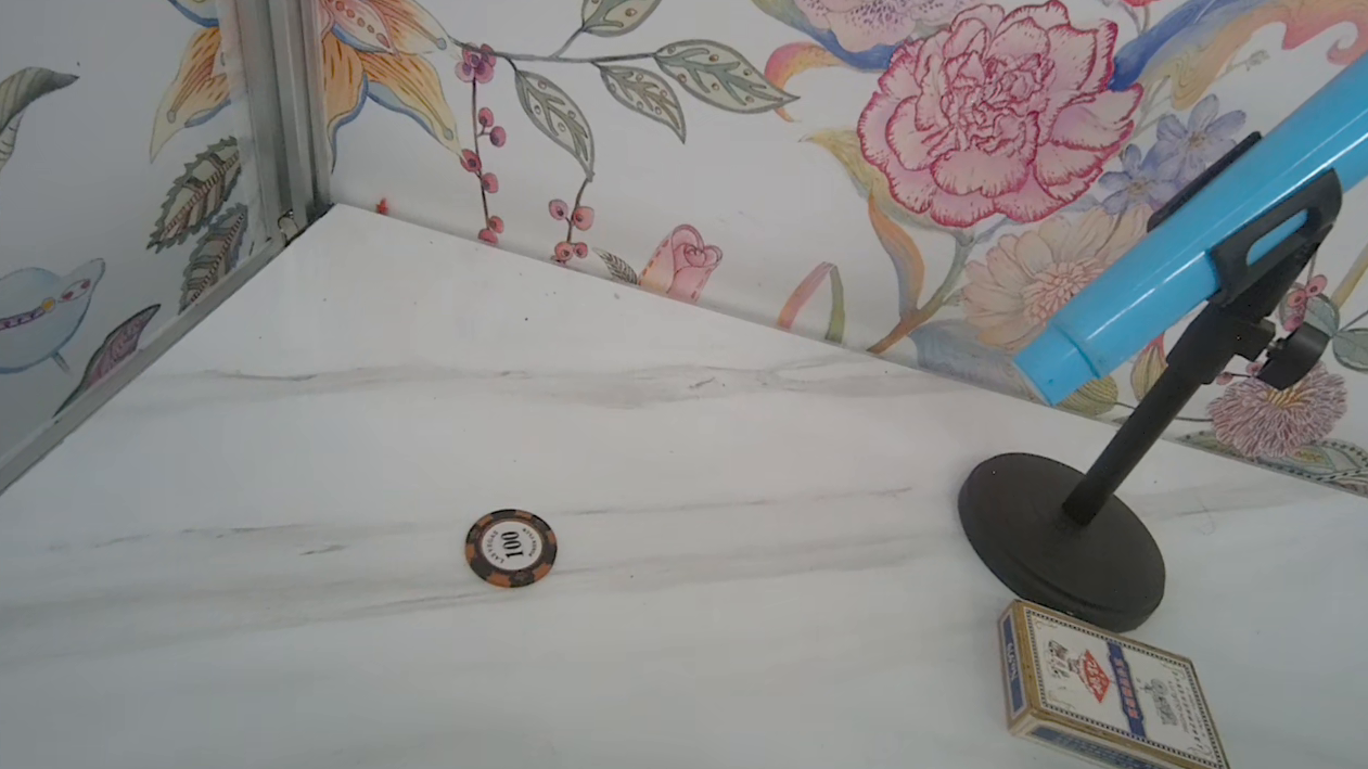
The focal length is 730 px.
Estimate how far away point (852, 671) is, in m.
0.32
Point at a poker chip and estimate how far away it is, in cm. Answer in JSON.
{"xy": [511, 546], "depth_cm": 32.8}
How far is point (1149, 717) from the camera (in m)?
0.32
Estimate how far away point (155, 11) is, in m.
0.40
